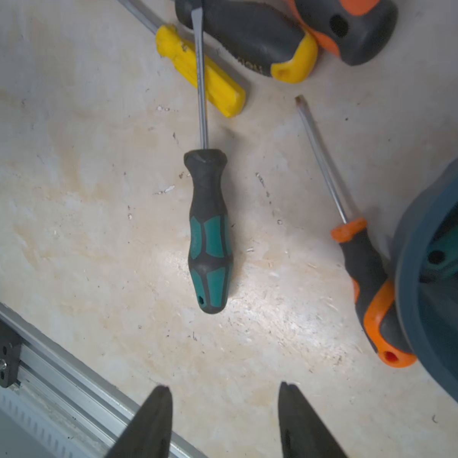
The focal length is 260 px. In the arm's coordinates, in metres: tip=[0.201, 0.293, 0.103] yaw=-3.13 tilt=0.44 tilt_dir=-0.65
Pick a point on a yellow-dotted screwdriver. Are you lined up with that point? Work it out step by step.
Yellow-dotted screwdriver: at (224, 92)
Spot straight below the gripper: (273, 295)
Error right in the image: about -0.030 m
Error up in the image: about 0.118 m
Image right, in the arm's axes = (cos(yaw), sin(yaw)) = (cos(-3.13), sin(-3.13)) = (-1.000, -0.012)
Image up, in the arm's axes = (-sin(yaw), cos(yaw)) = (0.012, -1.000)
Move = error right * image right + error up * image up = -0.030 * (-1.000, -0.012) + 0.118 * (0.012, -1.000) = (0.031, -0.118) m
Target = tip + move = (0.201, 0.293) + (0.031, -0.118) = (0.232, 0.175) m
Distance to move = sqrt(0.031^2 + (-0.118)^2) = 0.122 m
Lined up (within 0.02 m)? 0.122 >= 0.02, so no
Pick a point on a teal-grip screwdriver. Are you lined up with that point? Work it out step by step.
Teal-grip screwdriver: at (209, 253)
Spot straight below the gripper: (273, 295)
Error right in the image: about -0.035 m
Error up in the image: about 0.031 m
Image right, in the arm's axes = (cos(yaw), sin(yaw)) = (cos(-3.13), sin(-3.13)) = (-1.000, -0.012)
Image up, in the arm's axes = (-sin(yaw), cos(yaw)) = (0.012, -1.000)
Move = error right * image right + error up * image up = -0.035 * (-1.000, -0.012) + 0.031 * (0.012, -1.000) = (0.035, -0.031) m
Target = tip + move = (0.201, 0.293) + (0.035, -0.031) = (0.236, 0.262) m
Distance to move = sqrt(0.035^2 + (-0.031)^2) = 0.047 m
Lined up (within 0.02 m)? 0.047 >= 0.02, so no
